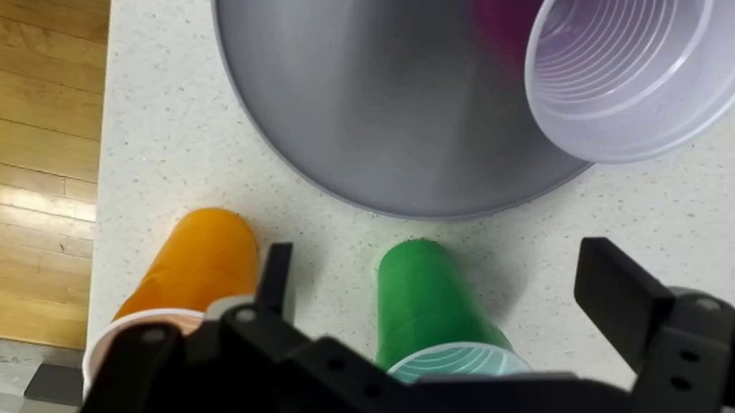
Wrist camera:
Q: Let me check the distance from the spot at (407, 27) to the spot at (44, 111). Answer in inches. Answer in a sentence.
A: In the real scene, the spot at (407, 27) and the spot at (44, 111) are separated by 44.7 in, point to point.
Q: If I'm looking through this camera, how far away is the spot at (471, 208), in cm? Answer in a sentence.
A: The z-distance from the camera to the spot at (471, 208) is 34.9 cm.
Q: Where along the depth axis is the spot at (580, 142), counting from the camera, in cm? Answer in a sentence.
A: The spot at (580, 142) sits 21.3 cm from the camera.
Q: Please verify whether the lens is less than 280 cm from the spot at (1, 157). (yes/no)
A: yes
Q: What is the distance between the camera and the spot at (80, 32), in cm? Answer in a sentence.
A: The spot at (80, 32) appears at a camera distance of 106.7 cm.
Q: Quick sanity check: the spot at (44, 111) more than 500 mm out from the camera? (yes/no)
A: yes
